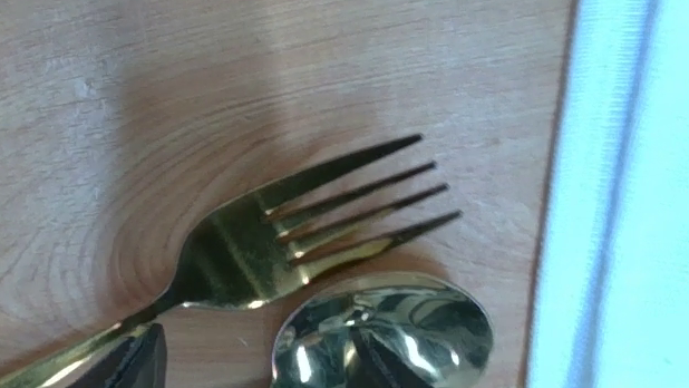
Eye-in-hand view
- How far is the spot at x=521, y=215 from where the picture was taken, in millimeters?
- Roughly 159 millimeters from the viewpoint.
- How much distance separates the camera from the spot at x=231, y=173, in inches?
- 5.8 inches, roughly.
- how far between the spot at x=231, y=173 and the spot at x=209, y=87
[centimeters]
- About 1.8 centimeters, straight-line.
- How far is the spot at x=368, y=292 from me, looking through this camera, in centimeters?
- About 15.3 centimeters from the camera.
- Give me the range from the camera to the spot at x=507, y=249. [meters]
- Roughly 0.161 meters.
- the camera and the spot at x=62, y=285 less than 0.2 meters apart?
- Yes.
